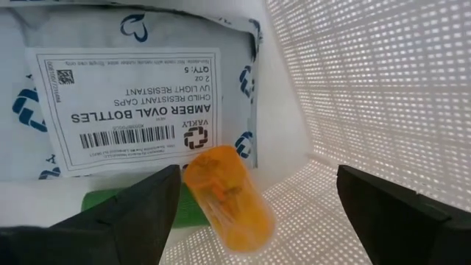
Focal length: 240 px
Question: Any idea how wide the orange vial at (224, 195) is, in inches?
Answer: about 1.5 inches

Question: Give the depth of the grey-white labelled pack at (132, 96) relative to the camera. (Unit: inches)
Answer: about 5.5 inches

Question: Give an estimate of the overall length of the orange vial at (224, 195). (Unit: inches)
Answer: about 3.0 inches

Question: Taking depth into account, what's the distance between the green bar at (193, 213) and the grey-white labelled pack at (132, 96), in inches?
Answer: about 3.7 inches

